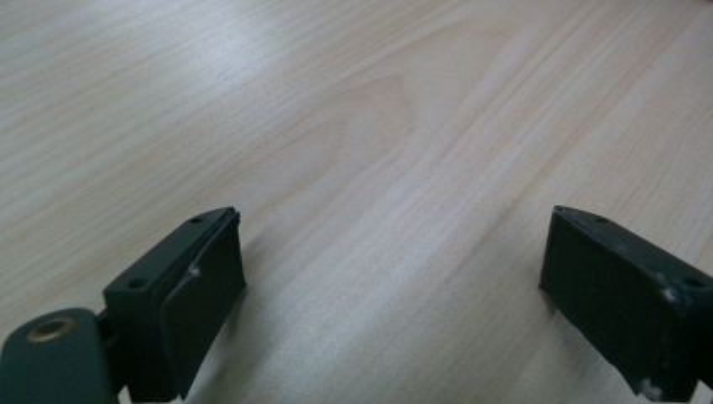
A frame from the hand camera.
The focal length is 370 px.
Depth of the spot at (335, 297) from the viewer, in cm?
10.0 cm

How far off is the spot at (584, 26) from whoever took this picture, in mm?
153 mm

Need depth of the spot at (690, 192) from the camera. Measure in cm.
11.6 cm

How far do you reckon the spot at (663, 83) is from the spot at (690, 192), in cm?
4.9 cm

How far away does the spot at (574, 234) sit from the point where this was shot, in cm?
7.7 cm

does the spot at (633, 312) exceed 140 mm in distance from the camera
no

